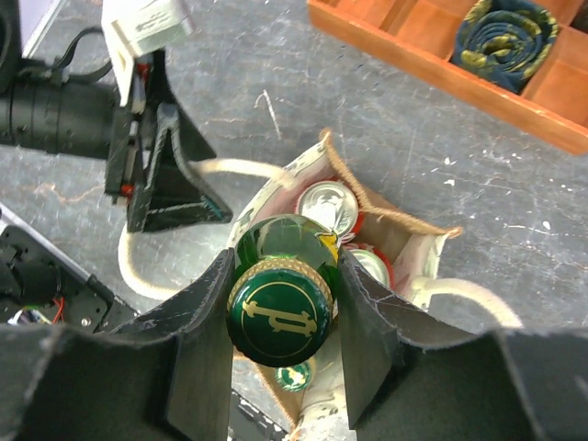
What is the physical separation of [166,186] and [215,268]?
16.1cm

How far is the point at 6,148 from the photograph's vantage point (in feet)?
1.717

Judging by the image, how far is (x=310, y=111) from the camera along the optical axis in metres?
0.446

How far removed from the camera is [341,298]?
123mm

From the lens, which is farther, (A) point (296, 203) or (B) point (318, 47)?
(B) point (318, 47)

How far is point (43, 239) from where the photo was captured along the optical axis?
0.501 m

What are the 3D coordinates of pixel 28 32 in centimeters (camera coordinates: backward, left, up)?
(-52.9, 39.6, 28.1)

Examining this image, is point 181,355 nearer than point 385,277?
Yes

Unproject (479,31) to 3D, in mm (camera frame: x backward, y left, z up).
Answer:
(-374, -195, 200)

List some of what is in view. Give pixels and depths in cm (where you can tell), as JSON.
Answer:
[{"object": "wooden tray", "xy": [441, 78], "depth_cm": 39.9}, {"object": "shiny metallic cap", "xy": [278, 317], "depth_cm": 10.7}, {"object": "green glass bottle", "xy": [276, 241]}]

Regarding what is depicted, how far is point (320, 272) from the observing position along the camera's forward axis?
0.131 m

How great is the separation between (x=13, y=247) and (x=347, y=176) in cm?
48.6

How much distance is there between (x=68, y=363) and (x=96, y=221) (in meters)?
0.515

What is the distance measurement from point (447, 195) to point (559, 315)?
173 millimetres

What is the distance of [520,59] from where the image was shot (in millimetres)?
365

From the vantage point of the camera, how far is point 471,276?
0.400 metres

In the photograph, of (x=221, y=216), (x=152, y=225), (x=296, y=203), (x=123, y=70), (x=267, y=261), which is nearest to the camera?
(x=267, y=261)

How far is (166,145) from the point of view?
0.230 m
